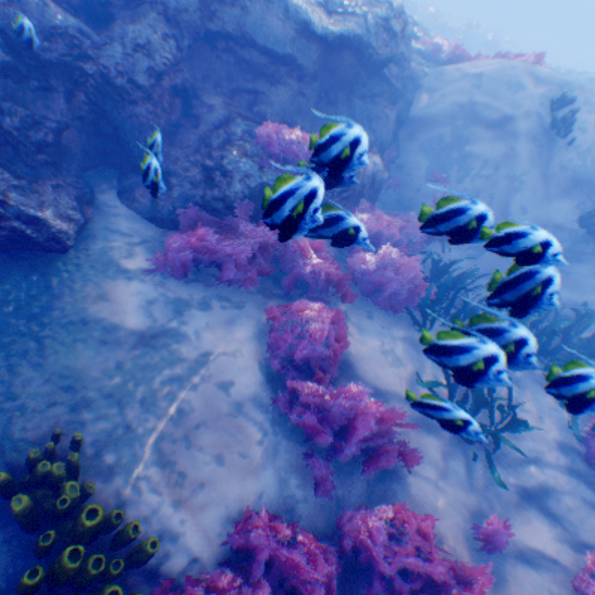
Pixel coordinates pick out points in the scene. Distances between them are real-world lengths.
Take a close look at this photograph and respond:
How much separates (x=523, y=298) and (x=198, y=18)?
21.7 feet

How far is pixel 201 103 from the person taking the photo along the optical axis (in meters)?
7.61

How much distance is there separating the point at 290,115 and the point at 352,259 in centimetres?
310

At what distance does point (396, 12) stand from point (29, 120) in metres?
7.25

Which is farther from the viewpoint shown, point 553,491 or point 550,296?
point 553,491

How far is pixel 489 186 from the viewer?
1067 centimetres

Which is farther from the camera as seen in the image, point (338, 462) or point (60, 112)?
point (60, 112)

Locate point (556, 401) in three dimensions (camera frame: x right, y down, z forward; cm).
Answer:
(399, 155, 744)

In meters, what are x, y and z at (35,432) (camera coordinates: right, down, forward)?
(-2.37, 1.19, 4.58)

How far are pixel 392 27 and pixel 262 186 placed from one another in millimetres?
5139

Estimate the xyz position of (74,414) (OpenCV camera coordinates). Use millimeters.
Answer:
(-2125, 1083, 4788)

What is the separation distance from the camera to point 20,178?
228 inches

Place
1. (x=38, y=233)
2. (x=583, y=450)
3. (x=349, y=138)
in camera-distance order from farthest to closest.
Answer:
(x=583, y=450)
(x=38, y=233)
(x=349, y=138)

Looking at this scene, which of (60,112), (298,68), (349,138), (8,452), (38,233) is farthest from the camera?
(298,68)

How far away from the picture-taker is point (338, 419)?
17.7 feet

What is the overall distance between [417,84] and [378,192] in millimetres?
3836

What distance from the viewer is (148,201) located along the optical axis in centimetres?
678

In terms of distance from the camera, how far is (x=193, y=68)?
775 centimetres

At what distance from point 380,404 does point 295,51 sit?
251 inches

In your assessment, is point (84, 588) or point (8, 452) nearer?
point (84, 588)

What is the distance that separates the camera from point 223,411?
5.35 meters

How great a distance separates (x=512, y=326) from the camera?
3998 millimetres

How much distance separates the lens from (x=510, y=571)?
18.0 feet
